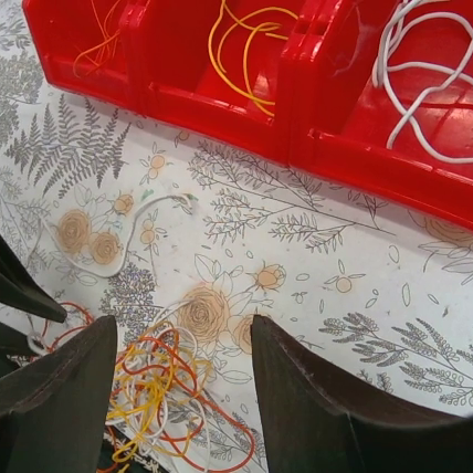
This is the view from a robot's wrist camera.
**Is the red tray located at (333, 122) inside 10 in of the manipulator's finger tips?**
Yes

